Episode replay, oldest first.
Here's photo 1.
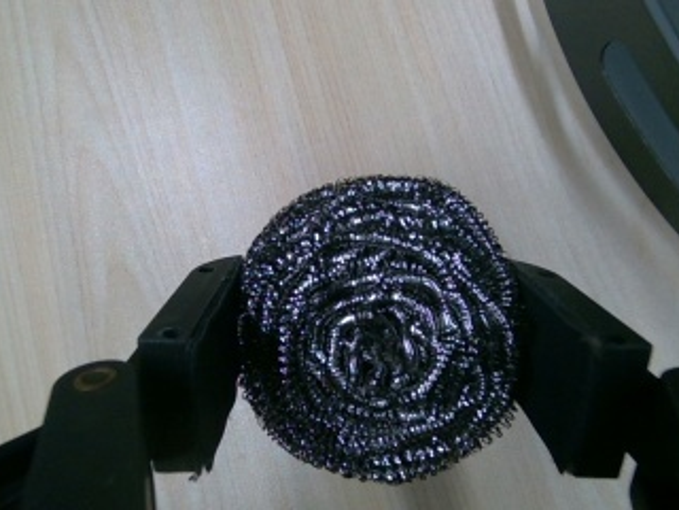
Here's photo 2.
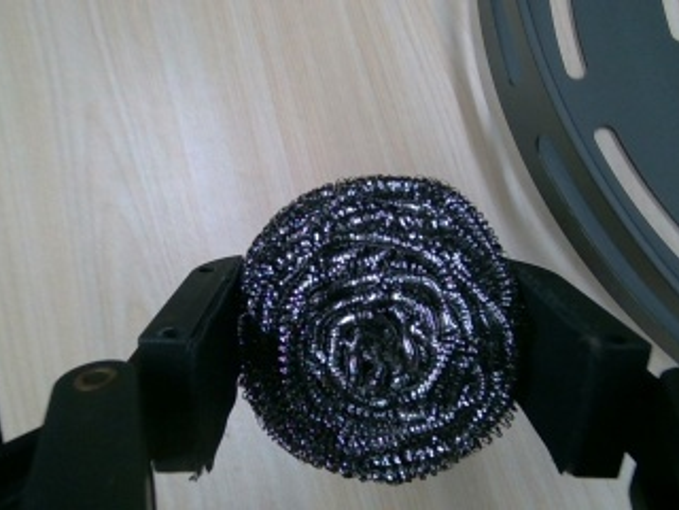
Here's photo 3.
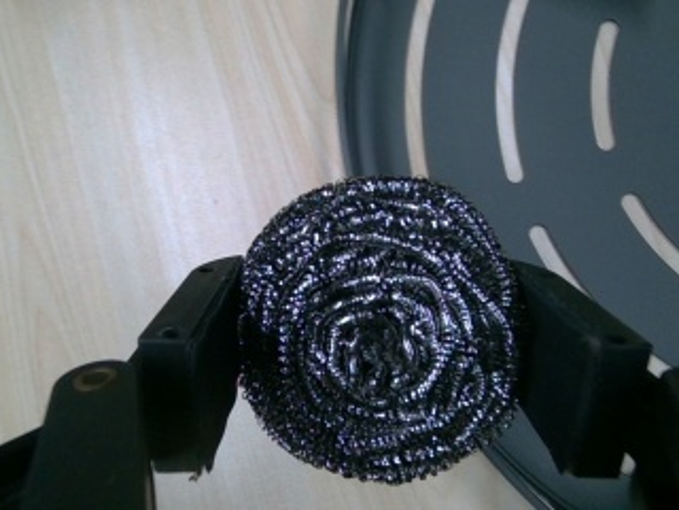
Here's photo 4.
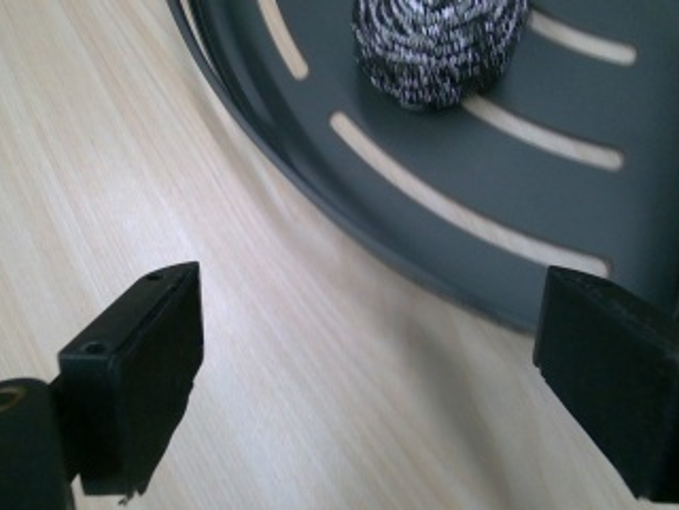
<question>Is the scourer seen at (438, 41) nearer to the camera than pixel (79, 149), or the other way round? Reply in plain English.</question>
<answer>In this photo, of pixel (79, 149) and the scourer seen at (438, 41), the one closer to the camera is the scourer seen at (438, 41).</answer>
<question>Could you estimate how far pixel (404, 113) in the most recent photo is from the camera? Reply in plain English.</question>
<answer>Looking through the camera, pixel (404, 113) in the most recent photo is about 18.3 centimeters away.</answer>
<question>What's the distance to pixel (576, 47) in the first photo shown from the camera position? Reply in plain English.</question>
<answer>Seen from the camera, pixel (576, 47) in the first photo shown lies at a depth of 14.4 centimeters.</answer>
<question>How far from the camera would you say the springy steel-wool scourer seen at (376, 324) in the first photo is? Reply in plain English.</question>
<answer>The springy steel-wool scourer seen at (376, 324) in the first photo is at a depth of 6.8 centimeters.</answer>
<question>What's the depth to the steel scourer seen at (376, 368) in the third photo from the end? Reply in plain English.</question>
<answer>The distance from the camera to the steel scourer seen at (376, 368) in the third photo from the end is 6.9 centimeters.</answer>
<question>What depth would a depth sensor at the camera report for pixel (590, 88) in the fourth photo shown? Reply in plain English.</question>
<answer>Pixel (590, 88) in the fourth photo shown sits 17.4 centimeters from the camera.</answer>
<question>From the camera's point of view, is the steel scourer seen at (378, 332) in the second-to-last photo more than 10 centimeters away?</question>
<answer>no</answer>
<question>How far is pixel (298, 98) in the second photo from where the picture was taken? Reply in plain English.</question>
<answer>From the look of it, pixel (298, 98) in the second photo is 18.7 centimeters from the camera.</answer>
